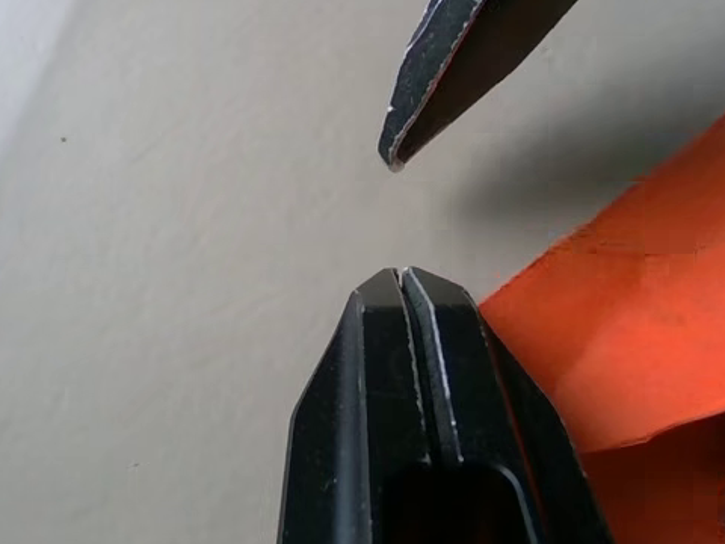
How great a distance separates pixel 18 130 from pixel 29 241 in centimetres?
3.0

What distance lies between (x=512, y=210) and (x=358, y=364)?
5.3cm

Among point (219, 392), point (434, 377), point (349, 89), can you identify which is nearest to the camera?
point (434, 377)

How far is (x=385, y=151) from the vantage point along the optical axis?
0.100 meters

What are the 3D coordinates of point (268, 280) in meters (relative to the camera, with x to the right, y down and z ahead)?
(-0.017, 0.001, 0.106)

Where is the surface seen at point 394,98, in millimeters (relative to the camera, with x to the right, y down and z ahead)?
(5, -28, 96)

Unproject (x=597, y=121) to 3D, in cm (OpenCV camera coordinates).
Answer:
(4.5, -2.9, 11.3)

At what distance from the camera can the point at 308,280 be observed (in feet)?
0.347

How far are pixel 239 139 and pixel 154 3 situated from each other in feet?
0.166

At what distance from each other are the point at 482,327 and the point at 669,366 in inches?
1.03

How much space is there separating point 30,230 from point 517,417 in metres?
0.100

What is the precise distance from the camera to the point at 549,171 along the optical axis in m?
0.111

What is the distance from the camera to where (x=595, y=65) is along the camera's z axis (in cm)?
11.8

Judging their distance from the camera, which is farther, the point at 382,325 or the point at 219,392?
the point at 219,392

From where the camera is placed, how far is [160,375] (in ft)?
0.328

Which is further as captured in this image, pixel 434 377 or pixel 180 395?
pixel 180 395

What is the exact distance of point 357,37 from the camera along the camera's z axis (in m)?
0.129

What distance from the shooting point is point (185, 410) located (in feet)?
0.317

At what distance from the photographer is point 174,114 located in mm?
126

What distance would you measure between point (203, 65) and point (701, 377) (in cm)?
11.3

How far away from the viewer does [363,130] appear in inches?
4.70

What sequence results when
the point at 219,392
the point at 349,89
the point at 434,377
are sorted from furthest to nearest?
the point at 349,89 > the point at 219,392 > the point at 434,377
